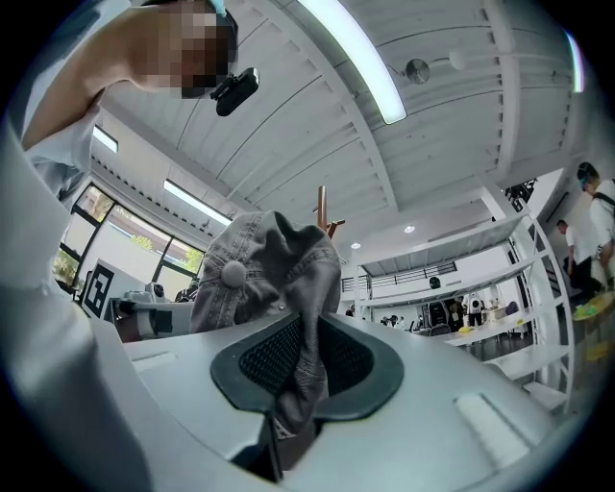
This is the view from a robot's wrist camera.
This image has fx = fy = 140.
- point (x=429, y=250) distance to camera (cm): 120.9
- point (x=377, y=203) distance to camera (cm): 209.3
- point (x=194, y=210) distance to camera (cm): 258.8
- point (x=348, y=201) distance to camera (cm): 213.2
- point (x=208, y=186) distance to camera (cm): 176.7
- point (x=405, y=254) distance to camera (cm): 128.8
